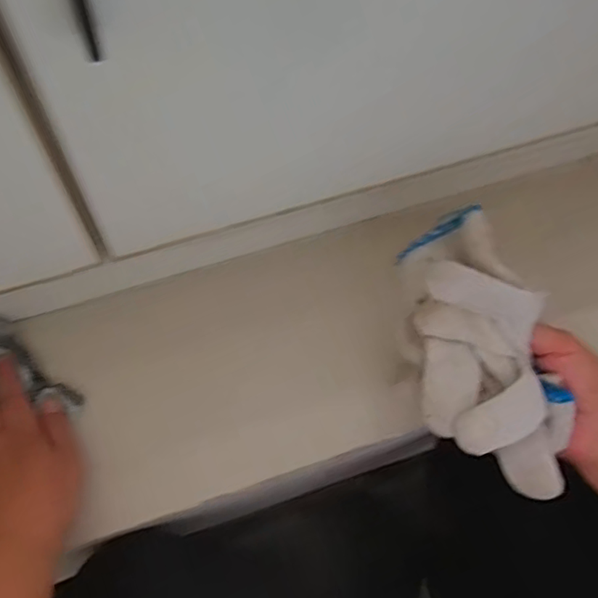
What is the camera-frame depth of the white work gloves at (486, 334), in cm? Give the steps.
Opposite edges: (453, 212), (538, 500)
Real span across the line of sight ≈ 19.9 cm
Span in pixels = √((538 - 453)² + (500 - 212)²) = 300 px
Focal length ≈ 580 px
Distance = focal length × real span / span in pixels = 580 × 19.9 / 300 = 38.5 cm
